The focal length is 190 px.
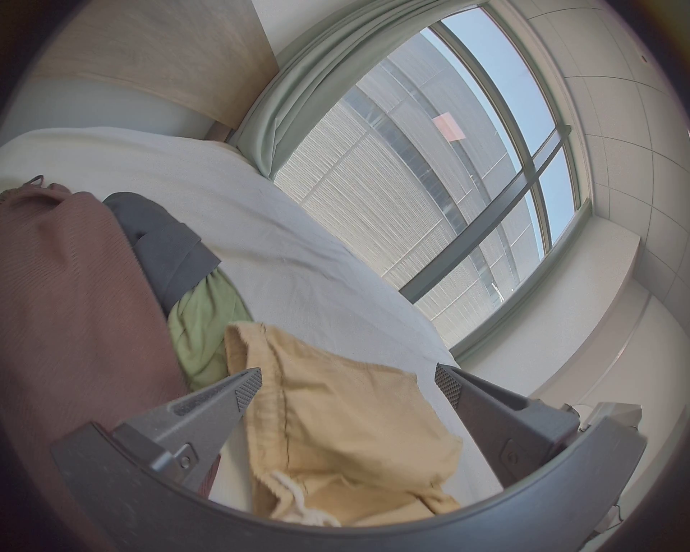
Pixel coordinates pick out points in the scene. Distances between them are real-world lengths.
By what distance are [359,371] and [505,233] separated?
1794mm

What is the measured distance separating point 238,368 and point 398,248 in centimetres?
130.8

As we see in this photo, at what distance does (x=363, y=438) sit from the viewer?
0.127m

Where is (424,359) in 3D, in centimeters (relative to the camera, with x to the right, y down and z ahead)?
(30.2, 31.2, 63.1)

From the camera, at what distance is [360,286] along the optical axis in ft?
2.265

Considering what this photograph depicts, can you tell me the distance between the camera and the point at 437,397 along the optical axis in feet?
1.499

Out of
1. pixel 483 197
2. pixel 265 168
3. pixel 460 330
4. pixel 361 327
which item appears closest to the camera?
pixel 361 327

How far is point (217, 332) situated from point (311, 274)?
1.009ft

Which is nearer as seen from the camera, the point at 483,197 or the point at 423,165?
the point at 423,165

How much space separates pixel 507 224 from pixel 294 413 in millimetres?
1921

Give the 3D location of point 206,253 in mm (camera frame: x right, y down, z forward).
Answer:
(-159, -27, 183)

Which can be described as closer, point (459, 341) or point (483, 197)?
point (483, 197)

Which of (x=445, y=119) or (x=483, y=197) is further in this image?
(x=483, y=197)

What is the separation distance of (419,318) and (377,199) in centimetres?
83.7

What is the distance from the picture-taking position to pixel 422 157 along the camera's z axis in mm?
1028

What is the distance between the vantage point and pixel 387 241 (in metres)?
1.281

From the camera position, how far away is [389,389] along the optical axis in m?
0.313

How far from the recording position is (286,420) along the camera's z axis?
0.110m

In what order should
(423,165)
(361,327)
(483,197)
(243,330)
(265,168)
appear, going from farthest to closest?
(483,197), (423,165), (265,168), (361,327), (243,330)

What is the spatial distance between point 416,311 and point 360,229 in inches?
27.53

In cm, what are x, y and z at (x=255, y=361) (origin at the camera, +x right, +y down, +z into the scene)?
(-6.5, 6.2, 12.1)

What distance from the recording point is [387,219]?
1.205 meters

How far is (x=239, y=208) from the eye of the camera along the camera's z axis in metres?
0.379
